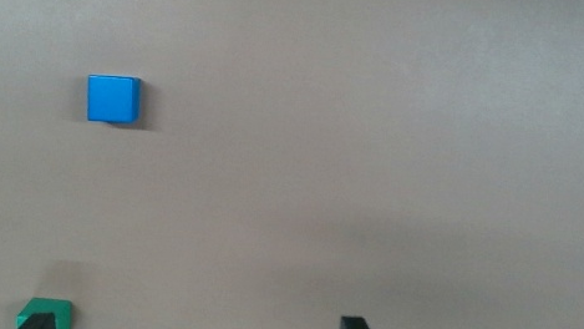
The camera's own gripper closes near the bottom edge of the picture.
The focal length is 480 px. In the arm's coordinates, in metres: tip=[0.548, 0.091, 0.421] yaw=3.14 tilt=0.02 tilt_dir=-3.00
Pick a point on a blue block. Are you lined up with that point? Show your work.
Blue block: pixel (113, 95)
Where the gripper would land: (214, 162)
Gap right in the image ≈ -0.108 m
Gap up in the image ≈ 0.084 m
Image right, in the arm's axes = (cos(yaw), sin(yaw)) = (cos(3.14), sin(3.14)) = (-1.000, 0.002)
Image up, in the arm's axes = (-sin(yaw), cos(yaw)) = (-0.002, -1.000)
Move = gap right × image right + gap up × image up = -0.108 × (-1.000, 0.002) + 0.084 × (-0.002, -1.000) = (0.108, -0.084) m
Goal = tip + move = (0.548, 0.091) + (0.108, -0.084) = (0.656, 0.007) m
Distance to move = √(0.108² + (-0.084)²) = 0.137 m
Lined up (within 0.02 m)? 0.137 ≥ 0.02, so no
